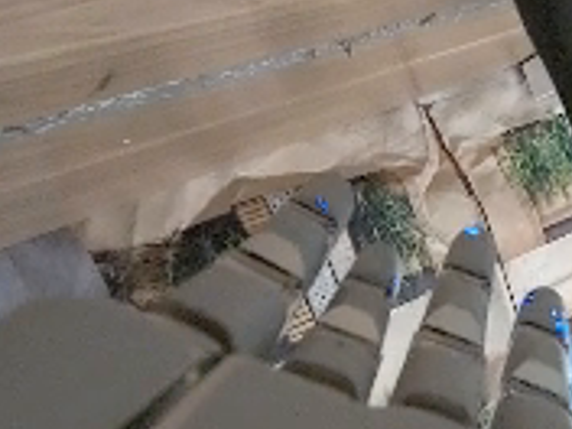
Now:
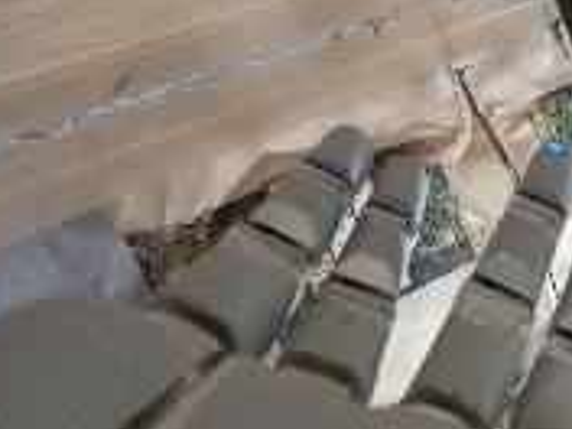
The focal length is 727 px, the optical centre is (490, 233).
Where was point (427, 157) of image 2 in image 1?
[394, 186]
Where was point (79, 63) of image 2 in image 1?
[70, 53]
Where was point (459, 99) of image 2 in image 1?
[426, 132]
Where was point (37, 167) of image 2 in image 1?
[15, 168]
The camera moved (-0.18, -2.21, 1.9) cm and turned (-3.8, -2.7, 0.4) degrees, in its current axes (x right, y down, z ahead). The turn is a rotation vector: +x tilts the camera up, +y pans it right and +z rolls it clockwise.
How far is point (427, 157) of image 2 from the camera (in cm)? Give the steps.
In image 1: (394, 186)
Lens distortion: small, but non-square pixels can throw off triangulation
Depth ~ 67.9 cm
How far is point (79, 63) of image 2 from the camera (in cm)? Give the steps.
In image 1: (70, 53)
Lens distortion: small, but non-square pixels can throw off triangulation
Depth ~ 22.7 cm
